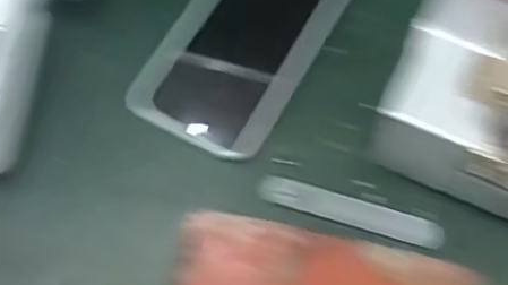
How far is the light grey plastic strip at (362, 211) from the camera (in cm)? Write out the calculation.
Opposite edges: (259, 184), (444, 239)
Real span ≈ 10.6 cm
Span in the image = sqrt((444 - 259)^2 + (239 - 184)^2) = 193 px
Focal length ≈ 660 px
Distance = focal length * real span / span in the image = 660 * 10.6 / 193 = 36.2 cm
